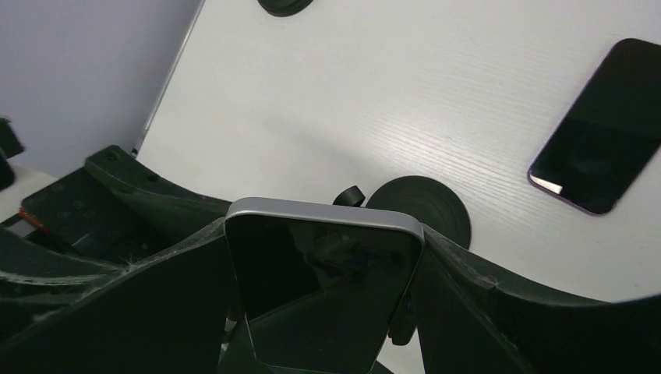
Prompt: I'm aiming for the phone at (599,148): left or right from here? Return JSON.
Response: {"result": "right"}

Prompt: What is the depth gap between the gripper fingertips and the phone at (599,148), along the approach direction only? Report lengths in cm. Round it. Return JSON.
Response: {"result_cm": 13}

